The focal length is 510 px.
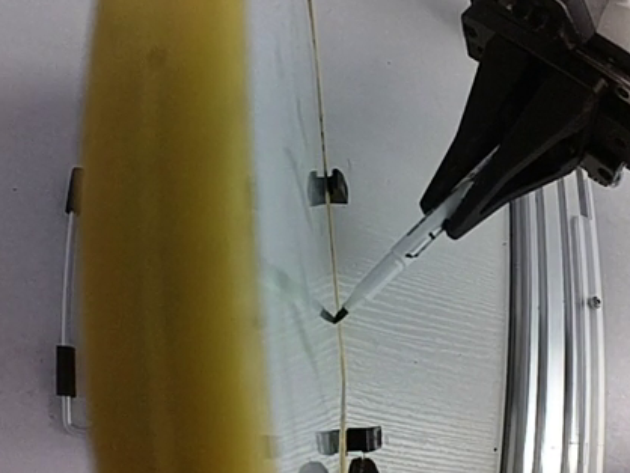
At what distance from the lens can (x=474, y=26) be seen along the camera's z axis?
207 millimetres

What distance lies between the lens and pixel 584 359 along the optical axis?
368 millimetres

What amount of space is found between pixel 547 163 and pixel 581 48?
57 mm

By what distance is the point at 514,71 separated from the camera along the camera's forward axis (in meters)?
0.193

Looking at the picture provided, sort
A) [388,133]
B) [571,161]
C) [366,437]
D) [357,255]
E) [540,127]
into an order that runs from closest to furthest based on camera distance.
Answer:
[540,127] < [571,161] < [366,437] < [357,255] < [388,133]

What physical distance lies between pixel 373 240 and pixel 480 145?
6.01 inches

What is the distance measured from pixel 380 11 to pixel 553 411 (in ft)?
1.250

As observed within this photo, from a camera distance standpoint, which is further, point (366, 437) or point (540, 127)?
point (366, 437)

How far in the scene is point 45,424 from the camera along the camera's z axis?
23.1 centimetres

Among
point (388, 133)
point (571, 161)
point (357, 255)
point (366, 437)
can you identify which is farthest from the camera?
point (388, 133)

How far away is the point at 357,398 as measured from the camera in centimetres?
30.2

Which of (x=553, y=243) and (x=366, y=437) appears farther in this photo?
(x=553, y=243)

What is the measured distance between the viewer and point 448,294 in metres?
0.355

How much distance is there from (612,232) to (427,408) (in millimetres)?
283

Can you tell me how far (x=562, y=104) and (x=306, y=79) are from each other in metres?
0.238

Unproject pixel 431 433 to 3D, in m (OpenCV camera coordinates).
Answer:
(0.074, 0.127, 0.309)

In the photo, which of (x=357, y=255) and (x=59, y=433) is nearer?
(x=59, y=433)

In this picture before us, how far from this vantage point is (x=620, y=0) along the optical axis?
146 mm

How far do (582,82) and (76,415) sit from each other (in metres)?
0.285

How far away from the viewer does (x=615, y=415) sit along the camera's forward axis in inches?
14.36

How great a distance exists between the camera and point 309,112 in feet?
1.218

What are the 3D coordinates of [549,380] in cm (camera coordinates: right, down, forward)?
(17.5, 11.0, 34.9)

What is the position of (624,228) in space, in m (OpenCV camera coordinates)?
(0.319, -0.006, 0.463)
